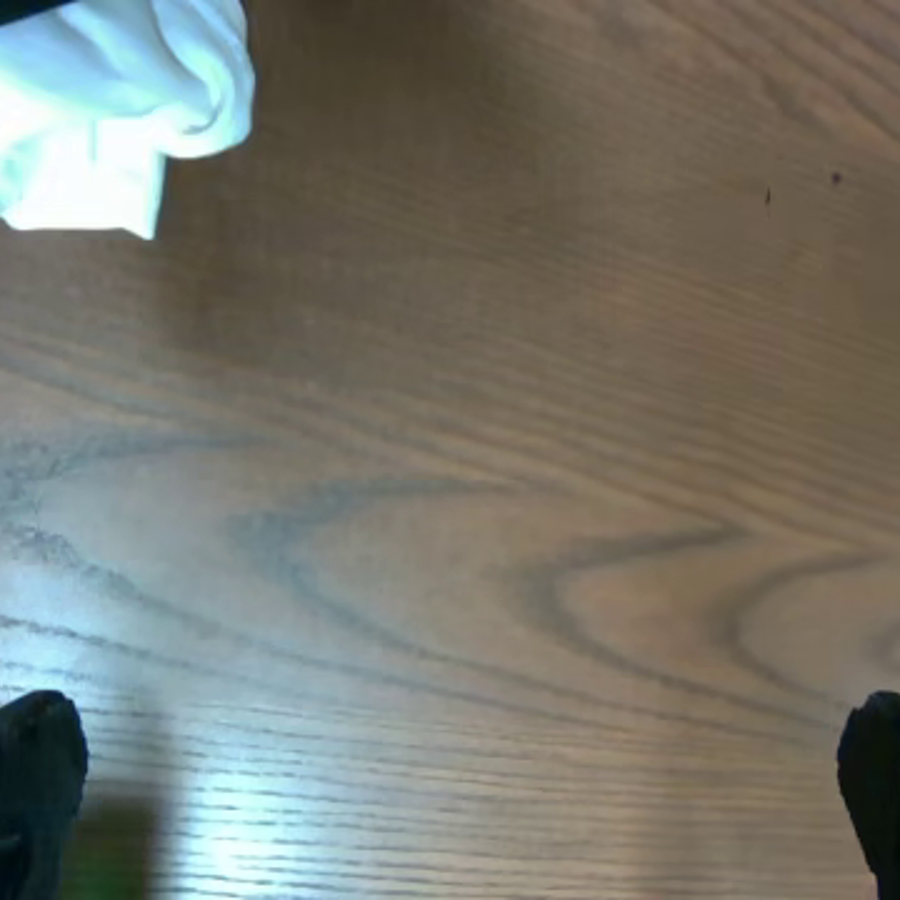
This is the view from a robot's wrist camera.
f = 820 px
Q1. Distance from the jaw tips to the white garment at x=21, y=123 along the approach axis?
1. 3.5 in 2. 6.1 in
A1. 2. 6.1 in

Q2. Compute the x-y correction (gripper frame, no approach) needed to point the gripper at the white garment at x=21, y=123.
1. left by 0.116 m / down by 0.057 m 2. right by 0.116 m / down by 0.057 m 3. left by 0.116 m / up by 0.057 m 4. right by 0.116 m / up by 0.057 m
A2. 3. left by 0.116 m / up by 0.057 m

